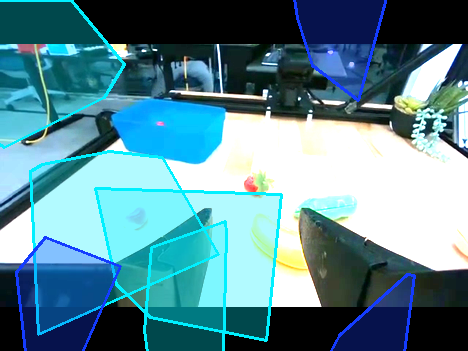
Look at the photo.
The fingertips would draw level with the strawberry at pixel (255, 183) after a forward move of 22 centimeters.
